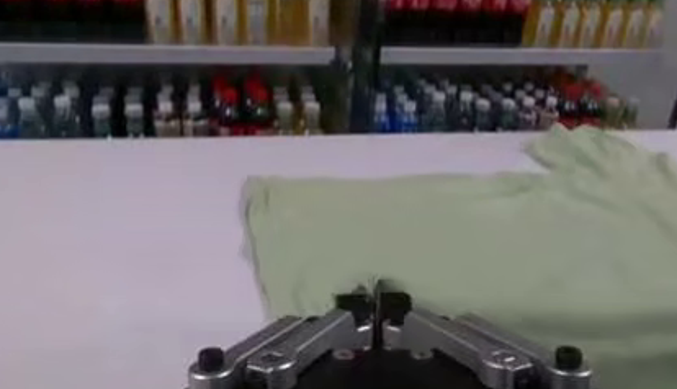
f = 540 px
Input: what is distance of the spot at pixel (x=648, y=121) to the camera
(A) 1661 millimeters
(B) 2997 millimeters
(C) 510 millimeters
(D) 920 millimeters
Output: A
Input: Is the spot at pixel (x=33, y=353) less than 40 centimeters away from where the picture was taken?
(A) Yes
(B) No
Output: A
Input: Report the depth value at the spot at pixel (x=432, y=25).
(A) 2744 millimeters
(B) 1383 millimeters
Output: B
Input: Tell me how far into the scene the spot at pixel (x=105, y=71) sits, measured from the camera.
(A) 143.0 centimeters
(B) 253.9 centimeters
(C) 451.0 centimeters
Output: A
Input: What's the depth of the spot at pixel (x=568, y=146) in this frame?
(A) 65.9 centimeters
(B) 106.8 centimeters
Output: A
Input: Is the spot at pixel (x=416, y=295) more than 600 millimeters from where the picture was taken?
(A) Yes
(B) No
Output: B
